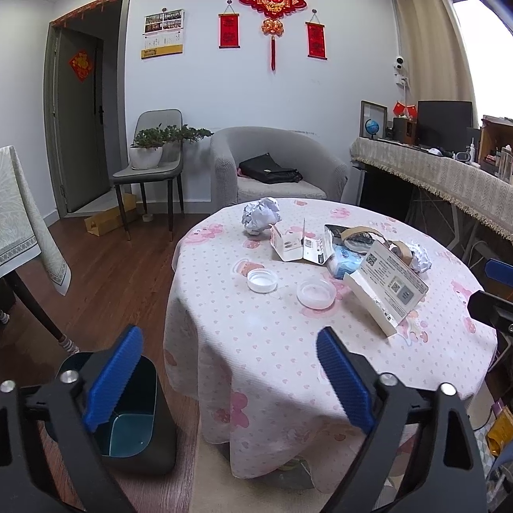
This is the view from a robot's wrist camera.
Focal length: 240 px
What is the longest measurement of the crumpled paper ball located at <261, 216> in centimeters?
Maybe 5.9 centimeters.

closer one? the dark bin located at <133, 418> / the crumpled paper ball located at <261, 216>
The crumpled paper ball is closer to the camera.

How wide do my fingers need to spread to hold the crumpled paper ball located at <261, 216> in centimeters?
Maybe 4.2 centimeters.

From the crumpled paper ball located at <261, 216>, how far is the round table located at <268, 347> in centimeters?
I'd say 18.9 centimeters.

